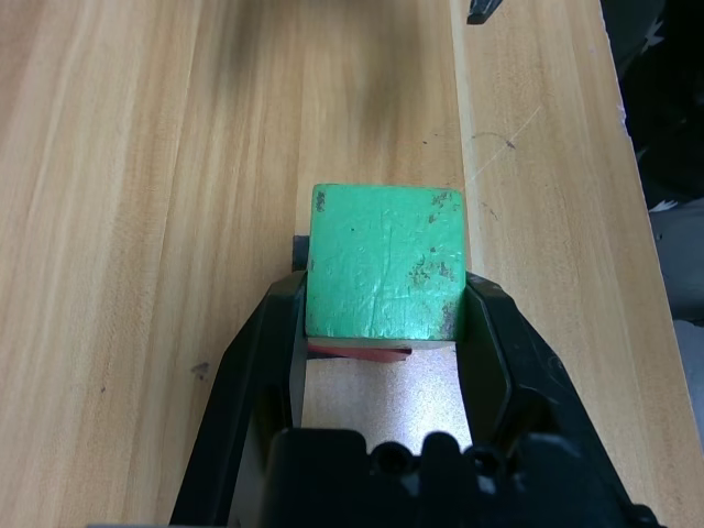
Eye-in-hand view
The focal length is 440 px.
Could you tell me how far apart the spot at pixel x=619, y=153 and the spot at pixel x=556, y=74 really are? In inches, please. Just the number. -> 2
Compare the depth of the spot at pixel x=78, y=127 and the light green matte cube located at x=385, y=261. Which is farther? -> spot at pixel x=78, y=127
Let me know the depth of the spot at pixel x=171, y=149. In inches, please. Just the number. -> 8
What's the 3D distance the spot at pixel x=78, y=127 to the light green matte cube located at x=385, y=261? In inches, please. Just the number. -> 7
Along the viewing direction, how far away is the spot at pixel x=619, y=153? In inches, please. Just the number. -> 9
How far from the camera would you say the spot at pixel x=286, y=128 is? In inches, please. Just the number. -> 9
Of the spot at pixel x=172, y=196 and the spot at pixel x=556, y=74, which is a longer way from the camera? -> spot at pixel x=556, y=74
